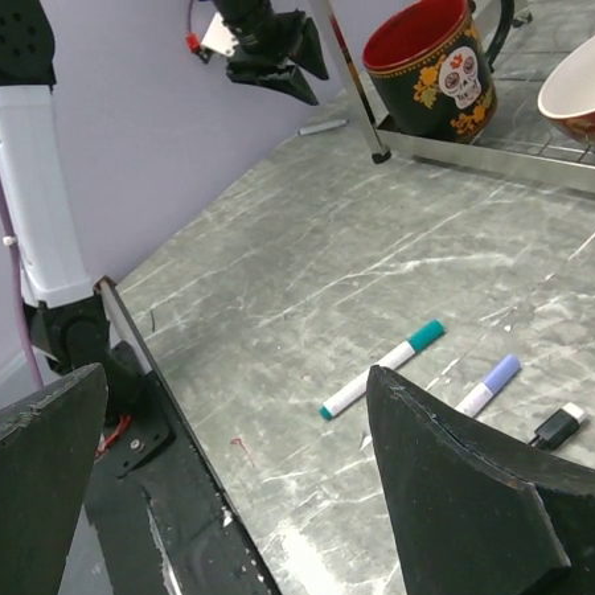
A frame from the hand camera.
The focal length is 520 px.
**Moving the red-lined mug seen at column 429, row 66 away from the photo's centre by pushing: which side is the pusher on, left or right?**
left

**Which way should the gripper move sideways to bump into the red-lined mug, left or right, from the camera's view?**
right

